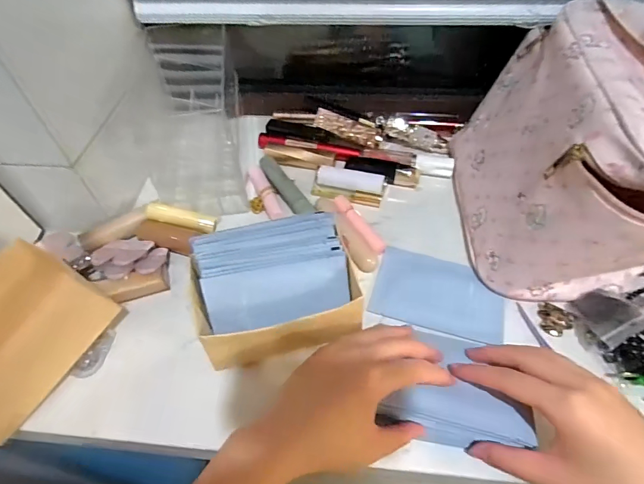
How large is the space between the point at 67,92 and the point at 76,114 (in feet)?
0.063

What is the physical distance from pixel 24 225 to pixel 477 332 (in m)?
0.453

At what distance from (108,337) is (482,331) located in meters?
0.330

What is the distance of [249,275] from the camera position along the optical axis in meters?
0.329

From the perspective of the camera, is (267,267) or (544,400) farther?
(267,267)

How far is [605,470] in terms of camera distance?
0.231 meters

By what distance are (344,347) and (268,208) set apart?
20.1 cm

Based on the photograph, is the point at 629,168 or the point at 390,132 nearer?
the point at 629,168

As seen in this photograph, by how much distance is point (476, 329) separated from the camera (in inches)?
13.81

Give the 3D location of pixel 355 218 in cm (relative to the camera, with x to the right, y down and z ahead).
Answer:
(3.5, -2.5, 42.1)

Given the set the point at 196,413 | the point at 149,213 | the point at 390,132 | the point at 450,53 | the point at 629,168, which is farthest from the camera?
the point at 450,53

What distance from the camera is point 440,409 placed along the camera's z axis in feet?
0.982

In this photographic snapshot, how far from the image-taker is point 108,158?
409mm

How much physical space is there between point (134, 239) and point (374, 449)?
0.303 m

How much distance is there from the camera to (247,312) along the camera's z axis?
33.1 cm

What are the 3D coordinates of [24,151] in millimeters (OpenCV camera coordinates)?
(-305, -93, 410)

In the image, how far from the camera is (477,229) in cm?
38.9

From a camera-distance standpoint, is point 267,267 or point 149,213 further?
point 149,213

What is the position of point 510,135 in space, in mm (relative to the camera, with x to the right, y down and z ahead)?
(176, -99, 372)

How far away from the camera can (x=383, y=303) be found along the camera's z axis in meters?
0.374

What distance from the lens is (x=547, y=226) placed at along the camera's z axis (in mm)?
301

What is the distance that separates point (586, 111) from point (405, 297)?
0.204 metres

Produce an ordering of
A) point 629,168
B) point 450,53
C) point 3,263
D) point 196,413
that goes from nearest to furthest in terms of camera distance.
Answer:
1. point 629,168
2. point 3,263
3. point 196,413
4. point 450,53
